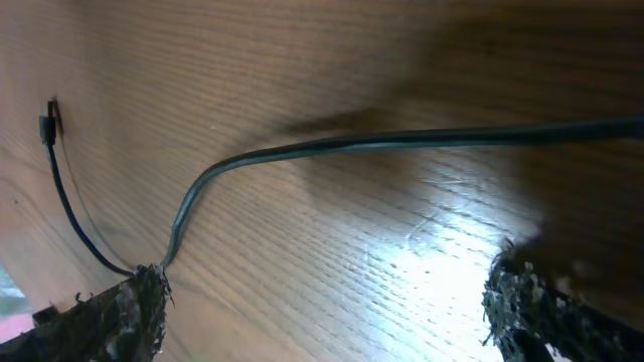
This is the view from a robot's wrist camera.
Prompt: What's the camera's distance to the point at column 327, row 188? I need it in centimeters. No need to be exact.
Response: 12 centimeters or so.

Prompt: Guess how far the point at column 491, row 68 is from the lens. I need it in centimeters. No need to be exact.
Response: It's roughly 8 centimeters from the lens.

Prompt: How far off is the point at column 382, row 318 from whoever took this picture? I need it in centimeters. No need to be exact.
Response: About 12 centimeters from the camera.

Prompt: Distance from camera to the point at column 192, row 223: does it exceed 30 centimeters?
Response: no

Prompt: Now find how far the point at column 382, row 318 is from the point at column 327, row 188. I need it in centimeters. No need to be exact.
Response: Just about 5 centimeters.

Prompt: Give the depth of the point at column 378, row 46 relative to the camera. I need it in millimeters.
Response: 100 millimeters.

